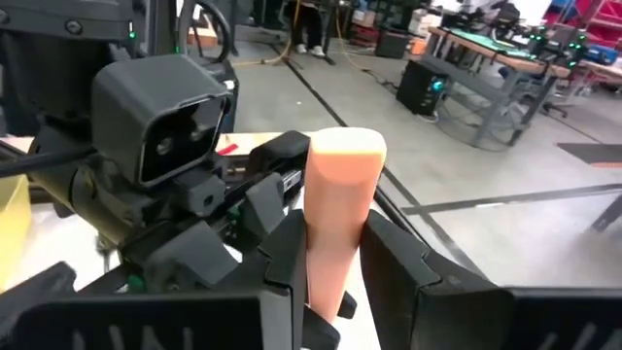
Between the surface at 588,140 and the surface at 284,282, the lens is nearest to the surface at 284,282.
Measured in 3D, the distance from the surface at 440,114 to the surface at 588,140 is 2094 millimeters.
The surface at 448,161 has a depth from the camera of 2788 millimeters.
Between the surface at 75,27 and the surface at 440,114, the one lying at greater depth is the surface at 440,114.
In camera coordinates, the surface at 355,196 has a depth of 86 millimeters.
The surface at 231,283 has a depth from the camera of 60 millimeters.
